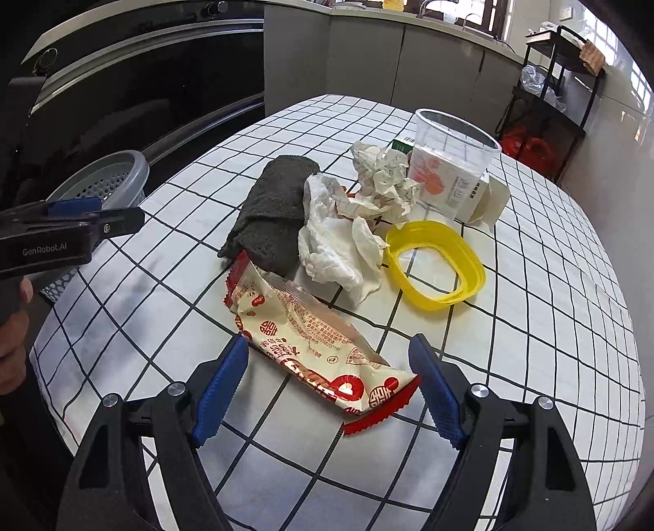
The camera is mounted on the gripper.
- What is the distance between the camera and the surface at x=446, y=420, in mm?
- Roughly 68 millimeters from the viewpoint.
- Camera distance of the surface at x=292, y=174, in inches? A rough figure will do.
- 6 inches from the camera.
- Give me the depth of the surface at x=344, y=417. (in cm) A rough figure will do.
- The camera is 12 centimeters from the surface at x=344, y=417.
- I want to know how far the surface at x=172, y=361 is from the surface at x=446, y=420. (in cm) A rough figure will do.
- It comes to 15 centimeters.
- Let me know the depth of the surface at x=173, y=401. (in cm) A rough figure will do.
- 6 centimeters or so.
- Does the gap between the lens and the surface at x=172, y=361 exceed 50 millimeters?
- yes
